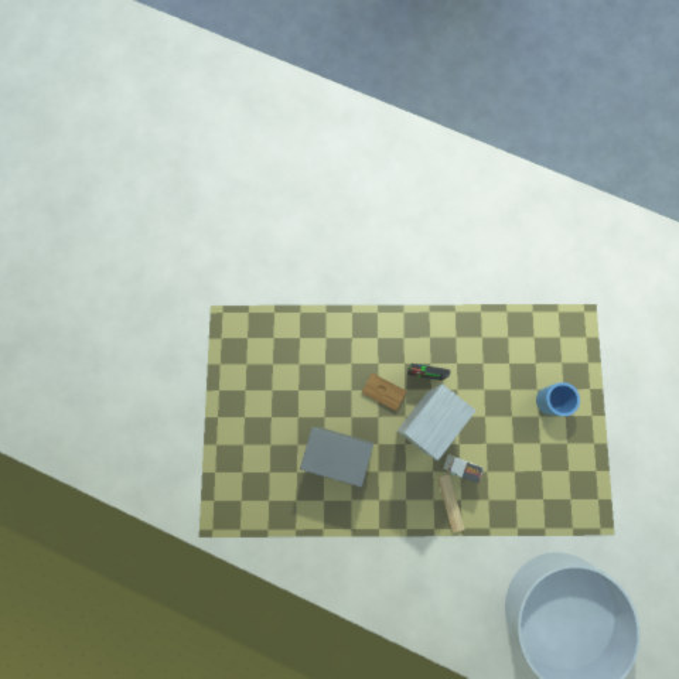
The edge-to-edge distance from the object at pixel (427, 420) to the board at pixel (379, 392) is 19 mm.
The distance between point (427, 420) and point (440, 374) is 123 mm.
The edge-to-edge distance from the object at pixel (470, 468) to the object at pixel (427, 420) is 31 mm.
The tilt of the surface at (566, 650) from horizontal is 0 deg.
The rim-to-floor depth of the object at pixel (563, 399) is 51 mm.
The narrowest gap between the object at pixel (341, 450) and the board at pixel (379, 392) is 58 mm.
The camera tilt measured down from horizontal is 80 deg.
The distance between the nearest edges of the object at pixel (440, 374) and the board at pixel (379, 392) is 23 mm.
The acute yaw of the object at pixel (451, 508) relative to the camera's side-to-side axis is 76 deg.
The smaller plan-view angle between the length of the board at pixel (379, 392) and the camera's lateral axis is 28 deg.
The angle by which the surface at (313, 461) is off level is 0 deg.
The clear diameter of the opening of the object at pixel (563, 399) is 40 mm.
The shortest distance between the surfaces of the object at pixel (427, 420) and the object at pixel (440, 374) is 22 mm.
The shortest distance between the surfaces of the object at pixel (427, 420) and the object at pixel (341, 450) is 40 mm.
